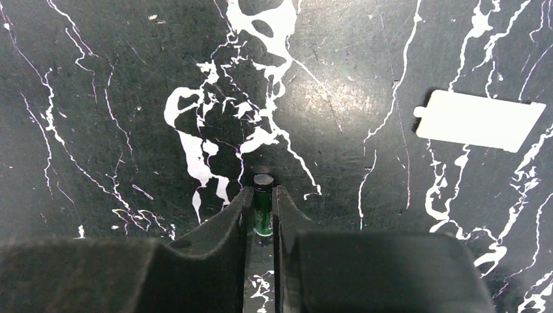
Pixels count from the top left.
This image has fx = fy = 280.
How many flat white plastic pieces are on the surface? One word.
One
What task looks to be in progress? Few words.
Picking up a small cylindrical object
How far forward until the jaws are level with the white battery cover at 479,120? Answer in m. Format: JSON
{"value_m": 0.022}
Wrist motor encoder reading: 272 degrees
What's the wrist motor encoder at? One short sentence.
The wrist motor encoder reads 272 degrees.
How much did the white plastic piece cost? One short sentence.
I can't tell its price from the photo.
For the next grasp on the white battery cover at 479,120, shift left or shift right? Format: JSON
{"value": "right"}
